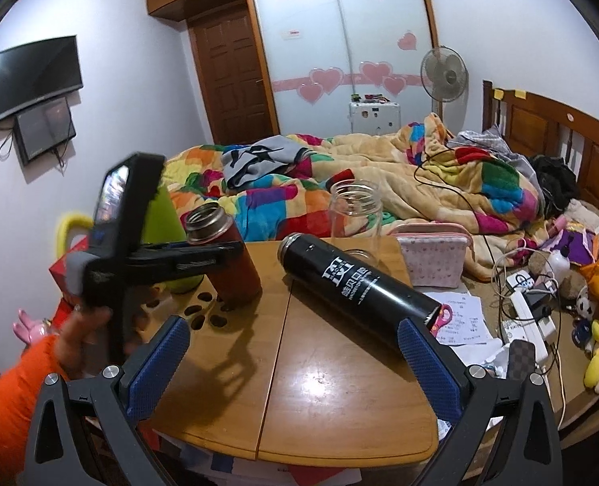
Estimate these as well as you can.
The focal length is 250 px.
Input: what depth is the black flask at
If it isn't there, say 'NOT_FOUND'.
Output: approx. 23.5cm
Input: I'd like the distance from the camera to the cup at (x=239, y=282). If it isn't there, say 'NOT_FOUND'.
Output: approx. 29.8cm
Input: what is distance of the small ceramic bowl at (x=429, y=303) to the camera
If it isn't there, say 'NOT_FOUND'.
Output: NOT_FOUND
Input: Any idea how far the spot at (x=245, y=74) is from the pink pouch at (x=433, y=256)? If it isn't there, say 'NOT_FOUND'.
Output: approx. 271.4cm
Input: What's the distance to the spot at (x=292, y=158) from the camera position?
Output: approx. 83.8cm
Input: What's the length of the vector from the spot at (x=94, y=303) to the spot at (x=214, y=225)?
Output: approx. 14.7cm
